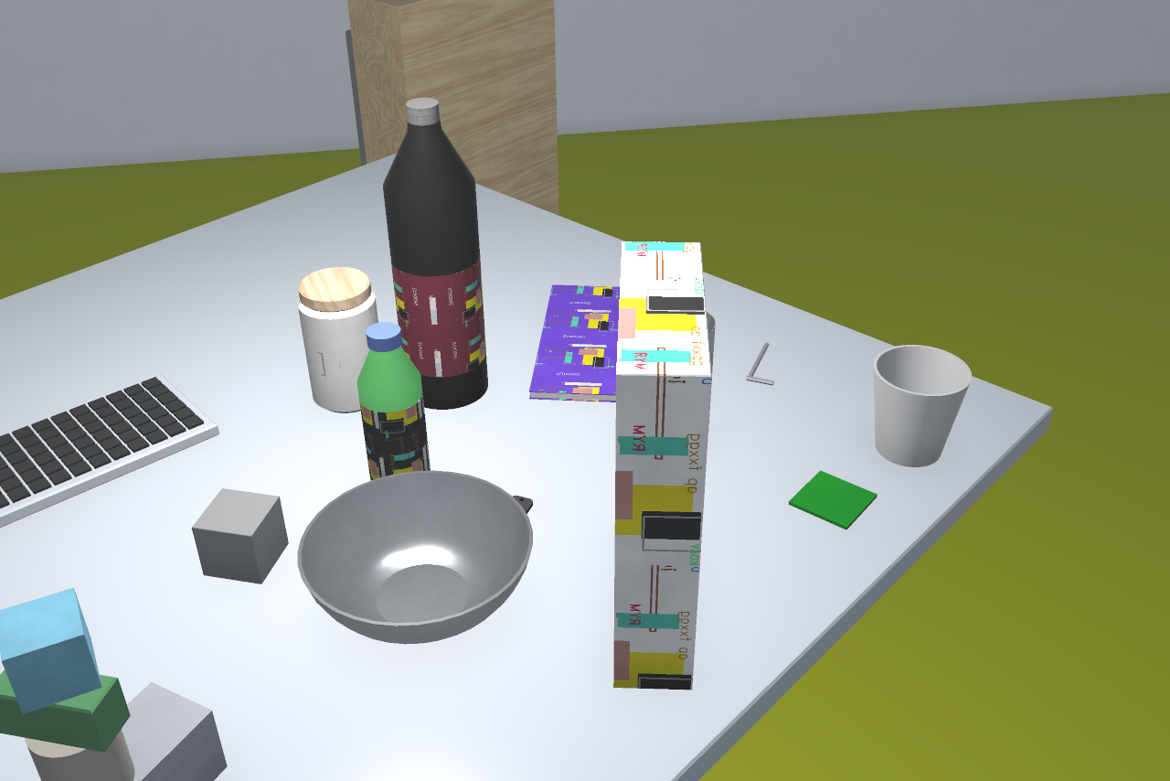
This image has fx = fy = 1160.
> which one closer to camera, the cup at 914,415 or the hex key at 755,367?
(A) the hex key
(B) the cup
(B)
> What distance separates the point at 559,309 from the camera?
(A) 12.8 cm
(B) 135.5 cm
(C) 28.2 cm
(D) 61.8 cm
(B)
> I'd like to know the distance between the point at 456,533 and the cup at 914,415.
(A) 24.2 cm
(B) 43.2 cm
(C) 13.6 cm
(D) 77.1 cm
(B)
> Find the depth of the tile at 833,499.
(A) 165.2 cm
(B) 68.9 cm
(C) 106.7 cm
(C)
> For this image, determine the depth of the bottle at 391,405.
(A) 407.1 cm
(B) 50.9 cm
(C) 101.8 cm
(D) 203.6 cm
(C)
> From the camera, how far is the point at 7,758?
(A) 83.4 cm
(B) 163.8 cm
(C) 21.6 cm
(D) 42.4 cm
(A)
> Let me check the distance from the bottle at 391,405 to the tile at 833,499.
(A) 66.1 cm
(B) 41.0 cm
(B)
